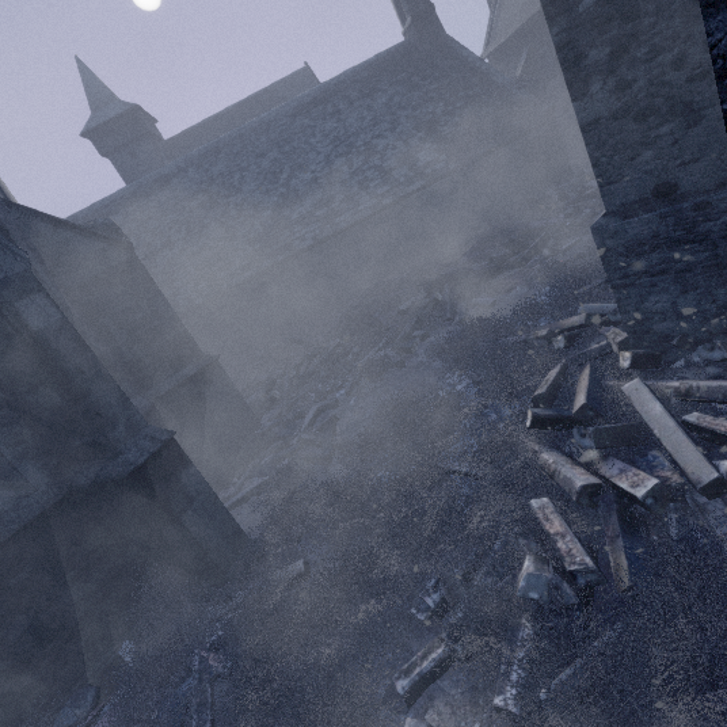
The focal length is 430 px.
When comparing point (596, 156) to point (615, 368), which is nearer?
point (596, 156)

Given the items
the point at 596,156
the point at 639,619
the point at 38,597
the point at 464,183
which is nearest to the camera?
the point at 639,619

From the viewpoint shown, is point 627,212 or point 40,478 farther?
point 40,478

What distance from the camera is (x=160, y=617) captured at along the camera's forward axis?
18.5ft

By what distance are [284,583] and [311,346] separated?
29.0 ft

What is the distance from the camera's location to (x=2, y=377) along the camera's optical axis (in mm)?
5064

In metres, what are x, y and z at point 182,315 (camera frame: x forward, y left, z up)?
(17.33, 7.10, 1.94)

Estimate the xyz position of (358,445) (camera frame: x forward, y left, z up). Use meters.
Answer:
(7.53, 0.07, -1.39)

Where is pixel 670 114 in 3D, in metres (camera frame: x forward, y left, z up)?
(3.86, -2.90, 2.35)

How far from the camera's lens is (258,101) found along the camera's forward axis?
3153 centimetres

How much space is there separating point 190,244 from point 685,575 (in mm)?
19557

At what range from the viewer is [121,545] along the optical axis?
579 centimetres

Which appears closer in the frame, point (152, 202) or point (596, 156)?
point (596, 156)

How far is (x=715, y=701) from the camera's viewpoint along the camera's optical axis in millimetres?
2654

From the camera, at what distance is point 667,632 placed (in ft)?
9.81

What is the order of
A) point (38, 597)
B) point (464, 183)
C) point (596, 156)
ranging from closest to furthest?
point (596, 156) < point (38, 597) < point (464, 183)

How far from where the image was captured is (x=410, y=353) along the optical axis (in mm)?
10313

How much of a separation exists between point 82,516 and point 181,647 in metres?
1.97

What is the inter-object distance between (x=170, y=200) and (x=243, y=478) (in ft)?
55.9

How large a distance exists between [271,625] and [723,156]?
21.4ft

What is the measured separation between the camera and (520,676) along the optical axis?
125 inches

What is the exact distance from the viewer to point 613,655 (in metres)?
3.03

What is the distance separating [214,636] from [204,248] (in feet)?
53.8
